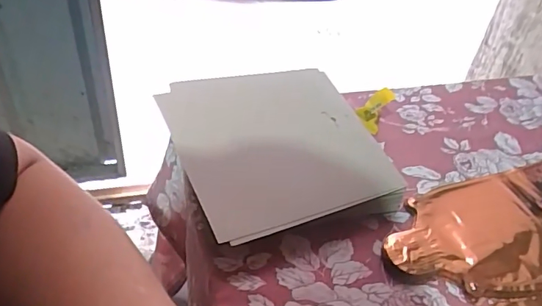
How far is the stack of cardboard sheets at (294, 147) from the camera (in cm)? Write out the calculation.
Edge pixels: (154, 96), (405, 187)
Real size ≈ 25.2 cm
Size in the image = √((405 − 154)² + (187 − 96)²) = 267 px
Focal length ≈ 480 px
Depth = focal length × real size ÷ size in the image = 480 × 25.2 ÷ 267 = 45.3 cm
